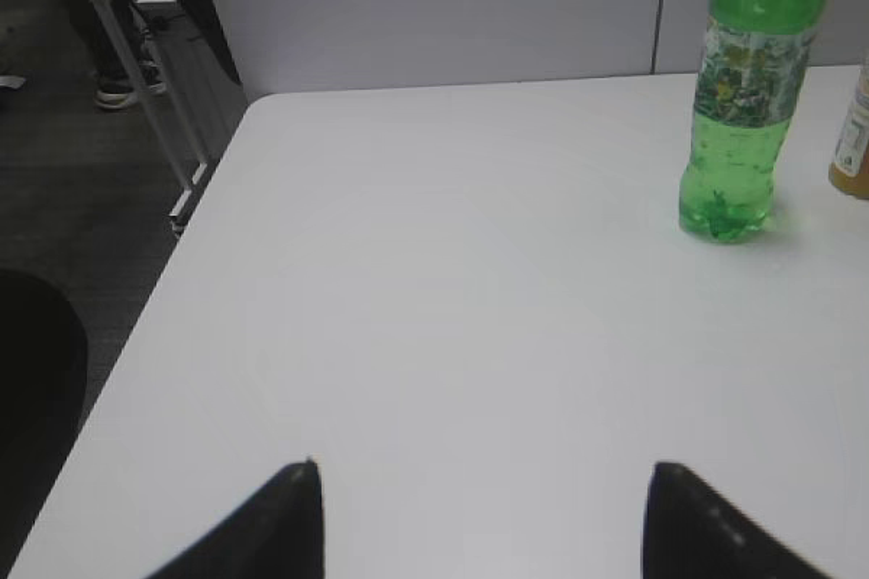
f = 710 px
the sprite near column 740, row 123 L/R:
Right
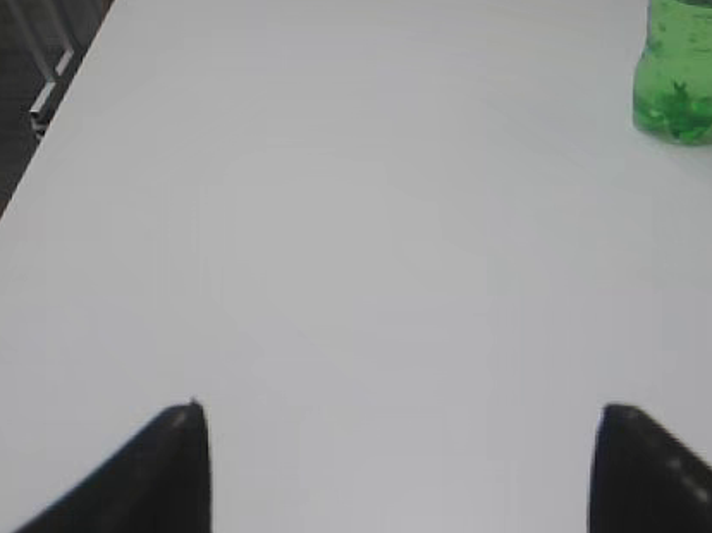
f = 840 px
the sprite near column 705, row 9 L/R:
Right
